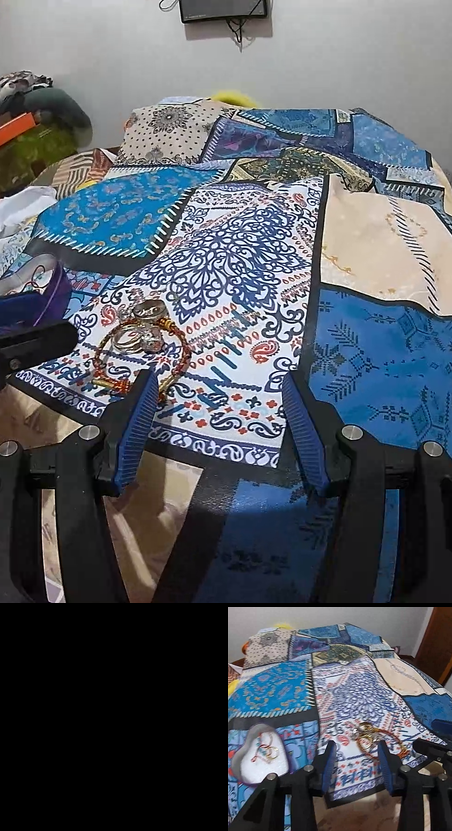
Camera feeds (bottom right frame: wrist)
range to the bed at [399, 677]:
31cm
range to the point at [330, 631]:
67cm
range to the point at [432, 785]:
6cm
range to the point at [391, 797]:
10cm
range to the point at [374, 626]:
132cm
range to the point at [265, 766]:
15cm
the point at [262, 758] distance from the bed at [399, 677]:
36cm
